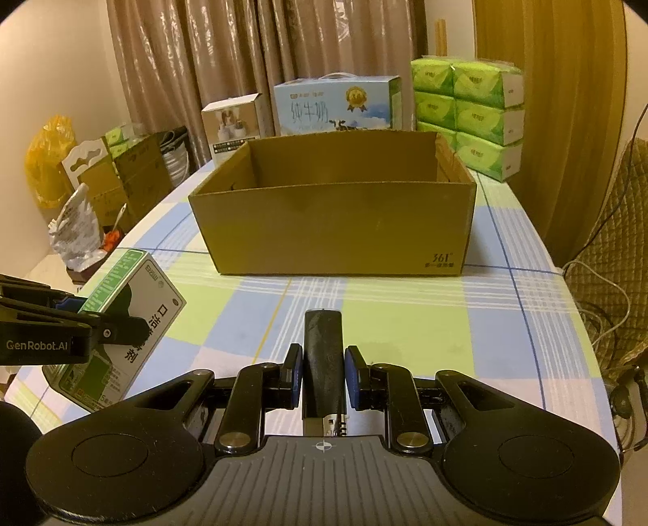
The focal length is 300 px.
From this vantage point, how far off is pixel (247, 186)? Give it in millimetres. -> 493mm.
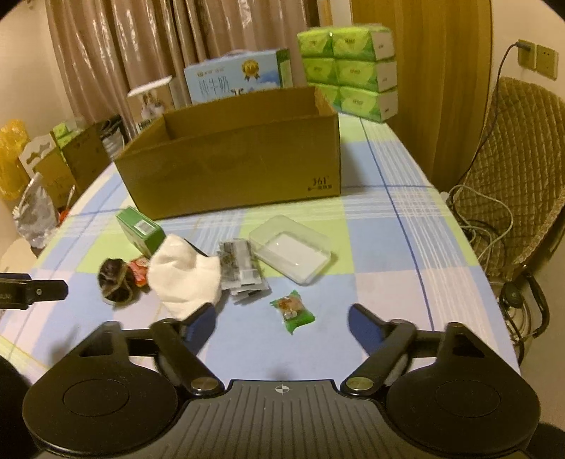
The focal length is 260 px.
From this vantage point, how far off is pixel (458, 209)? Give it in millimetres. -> 771mm.
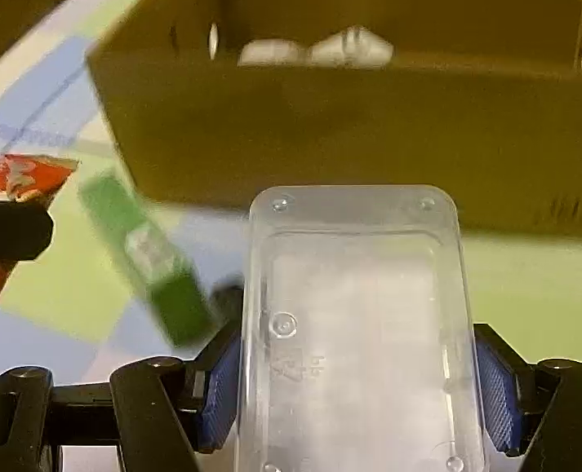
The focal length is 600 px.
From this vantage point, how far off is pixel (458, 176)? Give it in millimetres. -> 357mm.
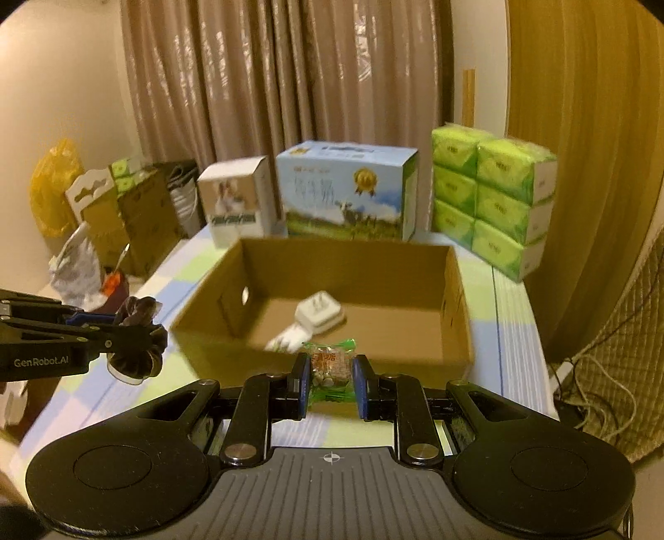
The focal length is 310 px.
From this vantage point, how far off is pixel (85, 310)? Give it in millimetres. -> 914mm.
